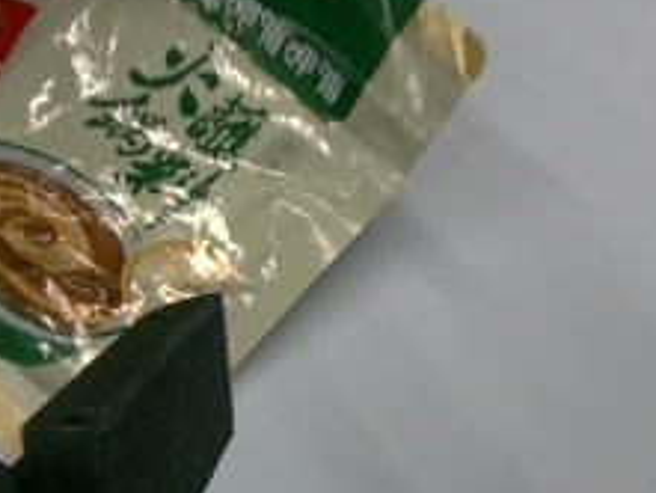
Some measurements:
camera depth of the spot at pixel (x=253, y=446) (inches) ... 7.3
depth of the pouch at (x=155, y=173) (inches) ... 8.3
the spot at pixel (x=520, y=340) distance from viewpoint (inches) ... 8.2
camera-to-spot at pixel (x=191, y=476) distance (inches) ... 3.4
